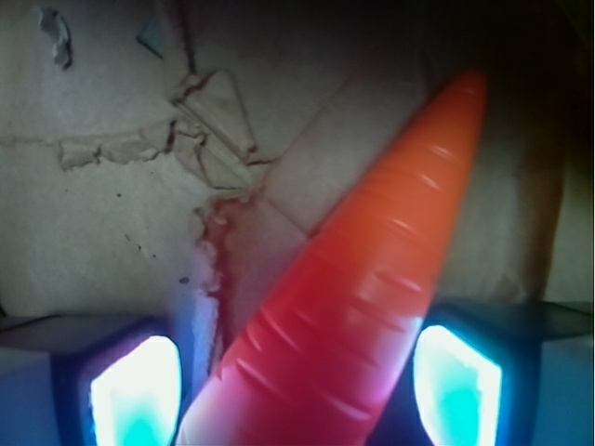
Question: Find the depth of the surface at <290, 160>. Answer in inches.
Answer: About 2.7 in from the camera.

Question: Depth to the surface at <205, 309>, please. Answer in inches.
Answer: It's about 2.8 in away.

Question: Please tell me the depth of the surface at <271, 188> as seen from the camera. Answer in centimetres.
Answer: It's 6.9 cm away.

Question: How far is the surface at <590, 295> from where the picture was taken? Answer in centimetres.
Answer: It's about 7.4 cm away.

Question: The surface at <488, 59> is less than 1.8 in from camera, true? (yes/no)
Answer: no

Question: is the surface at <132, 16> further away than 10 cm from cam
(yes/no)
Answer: no

